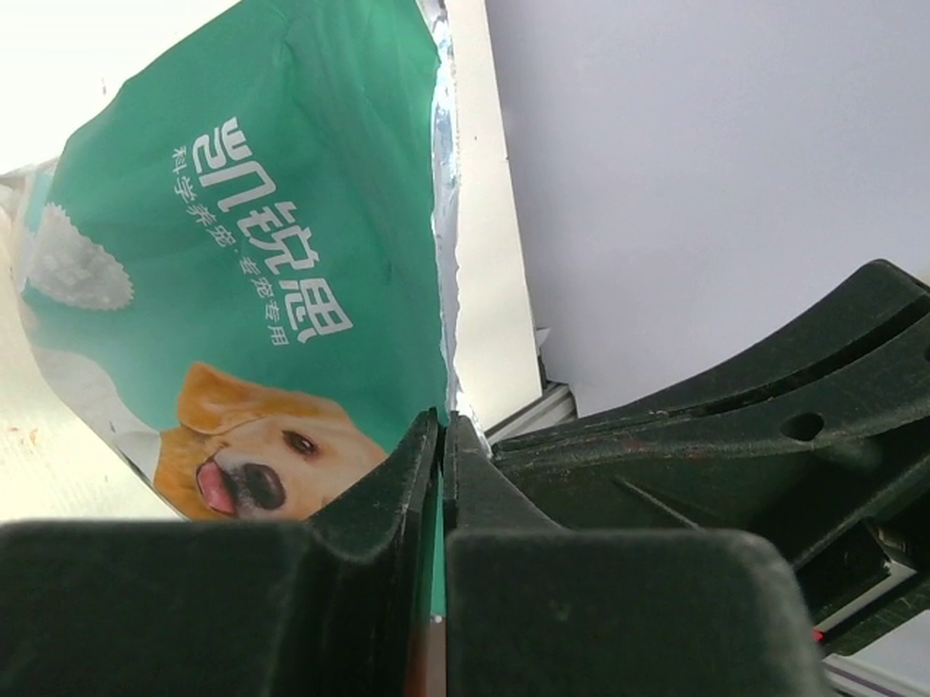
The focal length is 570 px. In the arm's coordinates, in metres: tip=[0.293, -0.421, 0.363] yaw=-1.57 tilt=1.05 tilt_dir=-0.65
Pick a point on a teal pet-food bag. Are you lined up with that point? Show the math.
Teal pet-food bag: pixel (227, 275)
Going straight down, the gripper lands at: (370, 409)
Offset right in the picture: about -0.031 m
Offset up in the picture: about 0.041 m
Picture right, in the arm's axes = (cos(yaw), sin(yaw)) = (cos(-1.57), sin(-1.57)) = (0.001, -1.000)
Picture up, in the arm's axes = (-sin(yaw), cos(yaw)) = (1.000, 0.001)
Move = offset right * picture right + offset up * picture up = -0.031 * (0.001, -1.000) + 0.041 * (1.000, 0.001) = (0.041, 0.031) m
New position = tip + move = (0.293, -0.421) + (0.041, 0.031) = (0.334, -0.390) m
Length of the move = sqrt(0.041^2 + 0.031^2) = 0.051 m
Lined up (within 0.02 m)? 0.051 >= 0.02, so no
